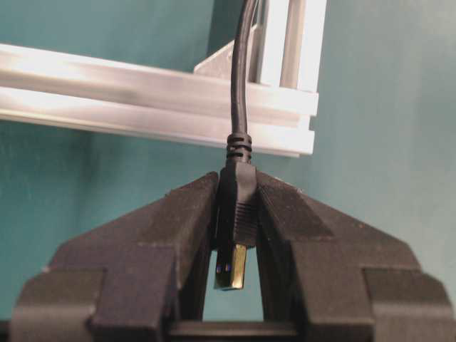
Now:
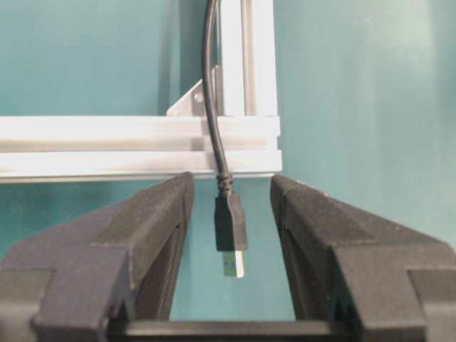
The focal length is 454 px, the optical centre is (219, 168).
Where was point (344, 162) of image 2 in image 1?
[371, 152]
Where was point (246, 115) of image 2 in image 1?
[281, 86]
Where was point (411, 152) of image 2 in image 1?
[442, 151]
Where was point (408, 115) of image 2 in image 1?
[446, 112]
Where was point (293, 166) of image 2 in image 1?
[318, 148]
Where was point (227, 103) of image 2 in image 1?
[264, 69]
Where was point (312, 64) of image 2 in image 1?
[356, 39]
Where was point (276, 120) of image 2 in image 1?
[312, 98]
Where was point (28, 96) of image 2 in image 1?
[36, 24]
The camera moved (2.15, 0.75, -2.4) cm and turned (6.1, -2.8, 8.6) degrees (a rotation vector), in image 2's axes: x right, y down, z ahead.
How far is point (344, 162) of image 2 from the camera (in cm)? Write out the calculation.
Same point in image 1: (371, 152)
Lens distortion: small
With the camera's turn undone = (371, 152) rotated by (-6.1, 2.8, -8.6) degrees = (395, 176)
Parallax in x = 395 - 344 = 51 px
Pixels from centre = 395 - 219 = 176 px
Depth = (focal length · move right - pixels from centre · move ahead) / parallax = (454 · 2.15 - 176 · (-2.4)) / 51 = (976.1 - (-422.4)) / 51 = 1398.5 / 51 = 27.4 cm
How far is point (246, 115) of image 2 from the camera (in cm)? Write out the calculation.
Same point in image 1: (281, 86)
Lens distortion: small
With the camera's turn undone = (281, 86) rotated by (-6.1, 2.8, -8.6) degrees = (293, 125)
Parallax in x = 293 - 246 = 47 px
Pixels from centre = 293 - 219 = 74 px
Depth = (focal length · move right - pixels from centre · move ahead) / parallax = (454 · 2.15 - 74 · (-2.4)) / 47 = (976.1 - (-177.6)) / 47 = 1153.7 / 47 = 24.5 cm
